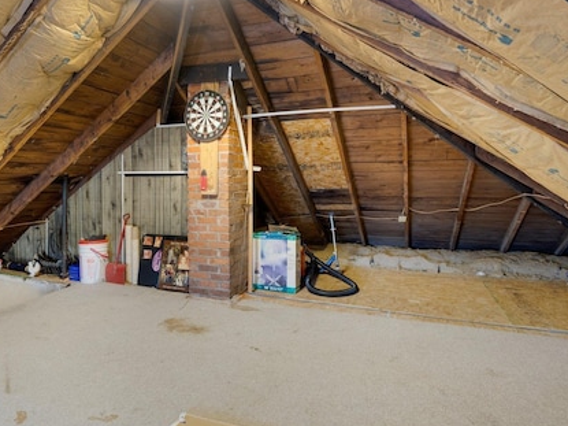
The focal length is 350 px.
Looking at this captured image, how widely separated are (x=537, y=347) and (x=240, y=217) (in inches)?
102

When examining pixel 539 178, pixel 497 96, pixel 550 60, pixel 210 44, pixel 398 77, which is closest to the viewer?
pixel 550 60

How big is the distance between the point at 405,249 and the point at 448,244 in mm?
559

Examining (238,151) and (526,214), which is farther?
(526,214)

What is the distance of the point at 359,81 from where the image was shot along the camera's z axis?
3025 millimetres

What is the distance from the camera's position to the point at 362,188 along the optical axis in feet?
14.0

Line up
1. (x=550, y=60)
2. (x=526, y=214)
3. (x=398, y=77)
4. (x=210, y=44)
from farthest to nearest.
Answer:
(x=526, y=214) → (x=210, y=44) → (x=398, y=77) → (x=550, y=60)

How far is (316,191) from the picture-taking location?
4423mm

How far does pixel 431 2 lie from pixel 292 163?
118 inches

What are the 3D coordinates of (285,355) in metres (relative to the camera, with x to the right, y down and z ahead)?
(0.00, 0.96, 2.42)

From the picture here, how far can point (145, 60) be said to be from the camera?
3.05 m

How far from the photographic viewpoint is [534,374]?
7.45 ft

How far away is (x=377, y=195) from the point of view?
4.32 m

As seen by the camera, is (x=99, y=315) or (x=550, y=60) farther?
(x=99, y=315)

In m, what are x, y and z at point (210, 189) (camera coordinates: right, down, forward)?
(-0.73, -0.23, 3.30)

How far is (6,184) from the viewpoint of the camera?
3.37 meters

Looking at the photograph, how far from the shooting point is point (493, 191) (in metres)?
3.94

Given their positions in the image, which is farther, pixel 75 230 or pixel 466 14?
pixel 75 230

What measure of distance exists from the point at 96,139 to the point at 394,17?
124 inches

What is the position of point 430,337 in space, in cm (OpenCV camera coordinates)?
(110, 94, 275)

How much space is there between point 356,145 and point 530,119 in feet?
7.09

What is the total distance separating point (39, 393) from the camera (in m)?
1.90

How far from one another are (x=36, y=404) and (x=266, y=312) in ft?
5.76
